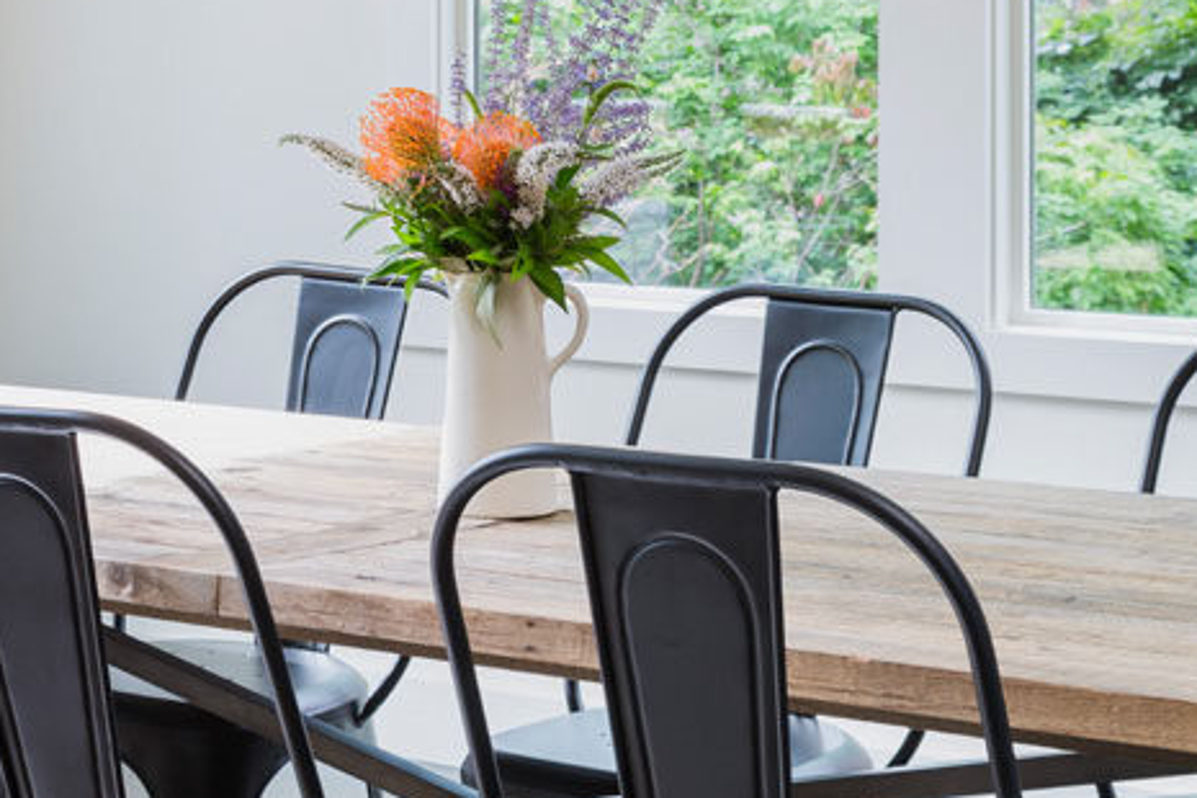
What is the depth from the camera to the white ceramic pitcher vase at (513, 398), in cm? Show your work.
Opposite edges: (519, 281), (502, 519)
Physical size across the line of sight ≈ 22.9 cm
Size in pixels = √((519 - 502)² + (519 - 281)²) = 239 px
Focal length ≈ 2940 px
Distance = focal length · physical size / size in pixels = 2940 · 22.9 / 239 = 281.7 cm
